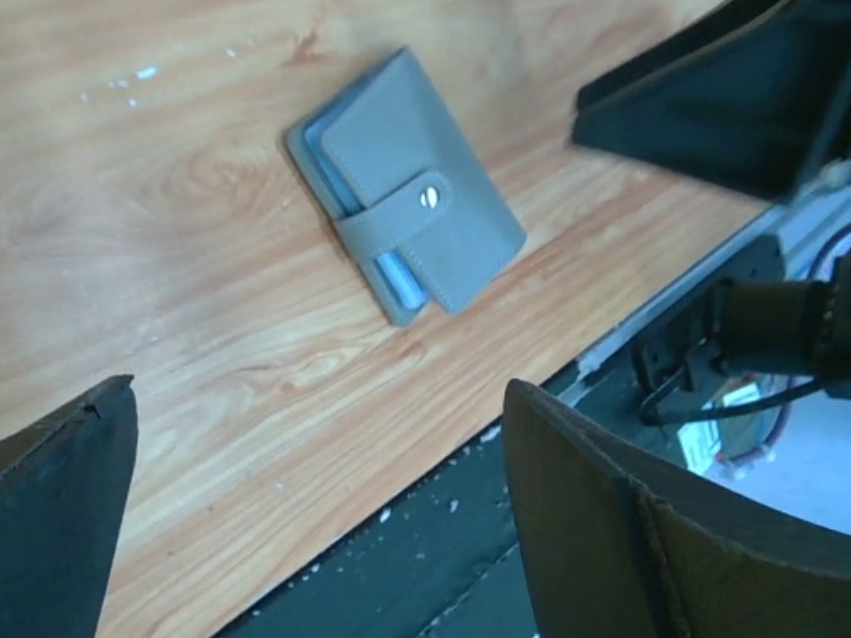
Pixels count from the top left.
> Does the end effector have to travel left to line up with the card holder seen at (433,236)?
No.
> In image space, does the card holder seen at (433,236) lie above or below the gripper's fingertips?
The card holder seen at (433,236) appears above the gripper's fingertips in the photo.
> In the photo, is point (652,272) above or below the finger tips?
In the photo, point (652,272) is above the finger tips.
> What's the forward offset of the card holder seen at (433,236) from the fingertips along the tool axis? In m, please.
About 0.149 meters along the axis.
